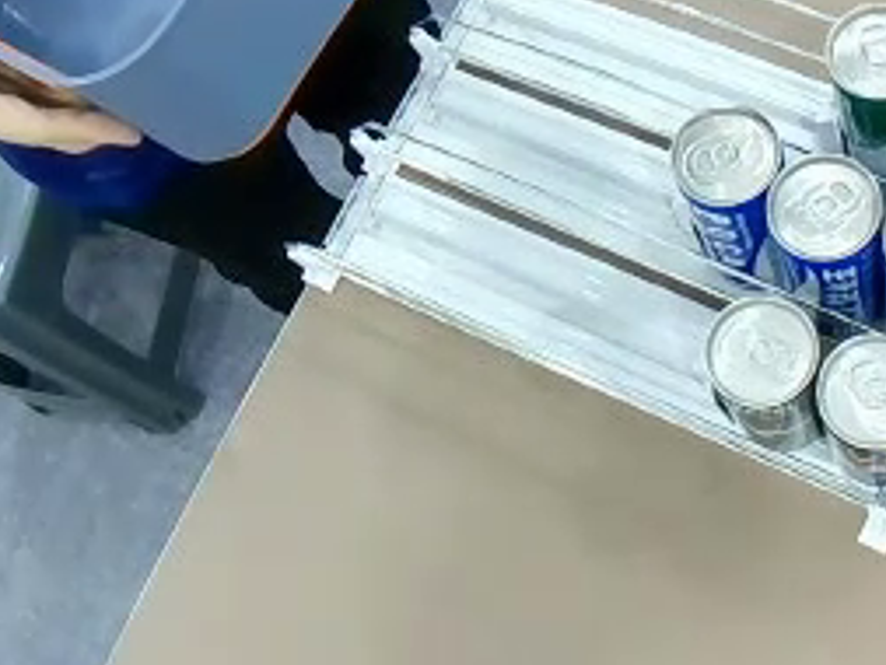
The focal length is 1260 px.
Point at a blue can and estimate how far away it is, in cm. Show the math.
Pixel: (824, 208)
Edges: (775, 239), (877, 239)
Size in the image = 877 - 775 = 102 px
Physical size ≈ 4.5 cm
Distance = focal length × physical size / size in the image = 1260 × 4.5 / 102 = 55.6 cm
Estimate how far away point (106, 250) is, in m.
1.781
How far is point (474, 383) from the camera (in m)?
0.713
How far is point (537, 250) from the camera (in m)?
0.722
